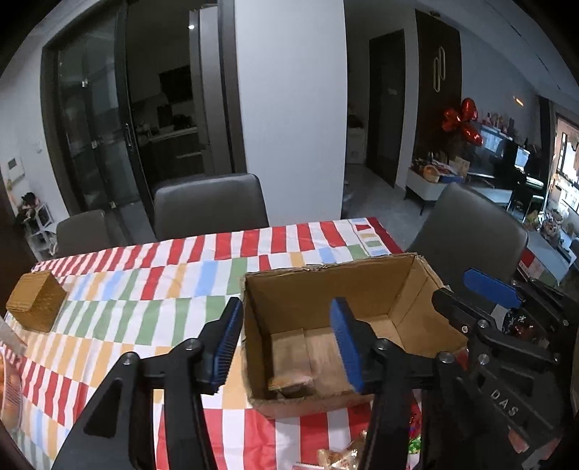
Can you tell how much farther the camera is from the spot at (149, 90) than from the spot at (420, 109)?

About 0.59 m further away.

Would you say the spot at (287, 164) sits under 3 m away from the camera? True or false?

True.

closest to cam between the spot at (363, 215) and the spot at (455, 316)?

The spot at (455, 316), I think.

For the spot at (284, 131) and the spot at (448, 327), which is farther from the camera?

I think the spot at (284, 131).

